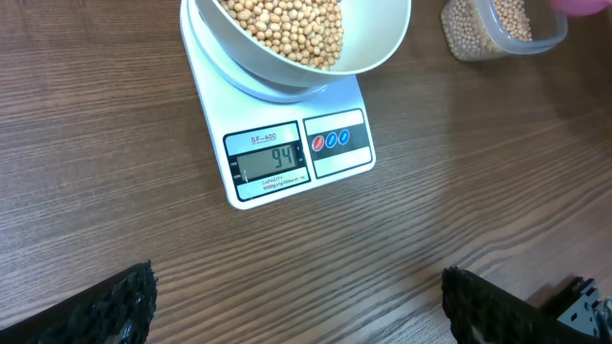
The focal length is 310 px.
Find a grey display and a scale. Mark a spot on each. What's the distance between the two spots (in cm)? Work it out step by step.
Grey display: at (273, 161), depth ≈ 26.2 cm
Scale: at (292, 135), depth ≈ 27.0 cm
Gap in the image plane ≈ 2.8 cm
Depth gap = 27.0 - 26.2 = 0.8 cm
Total distance = √(gap in the image plane² + depth gap²) = √(2.8² + 0.8²) = 2.9 cm
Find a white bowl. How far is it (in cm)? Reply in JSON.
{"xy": [375, 18], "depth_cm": 26.2}
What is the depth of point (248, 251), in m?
0.260
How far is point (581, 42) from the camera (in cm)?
57.8
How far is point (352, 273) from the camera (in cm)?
29.8
